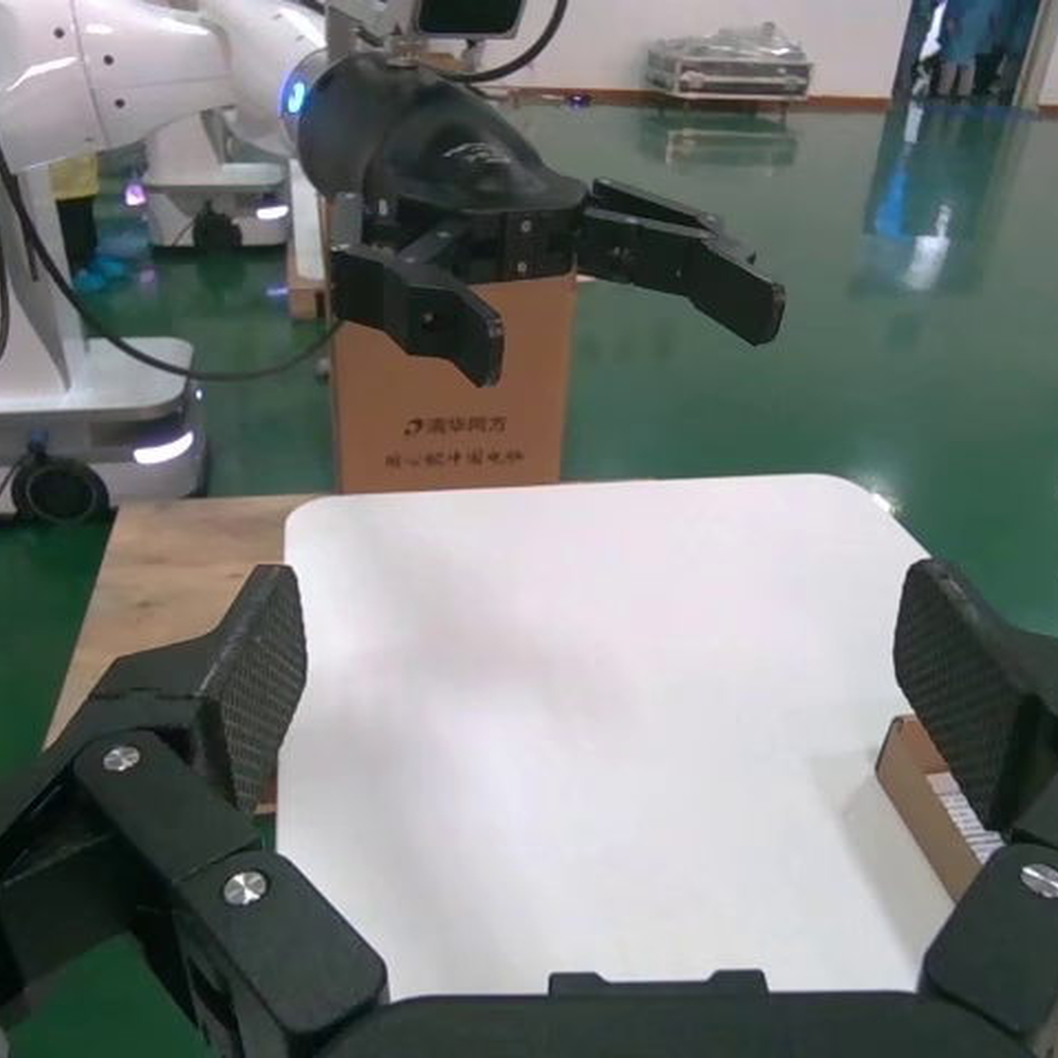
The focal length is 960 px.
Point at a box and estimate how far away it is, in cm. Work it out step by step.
Location: (435, 430)
Opposite edges: (334, 391), (567, 379)
Size in the image = sqrt((567 - 334)^2 + (391 - 379)^2) = 233 px
Actual size ≈ 44.9 cm
Distance from the camera = focal length * actual size / size in the image = 960 * 44.9 / 233 = 185.0 cm
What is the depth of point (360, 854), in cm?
59.5
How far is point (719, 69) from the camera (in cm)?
689.4
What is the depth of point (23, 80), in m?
0.590
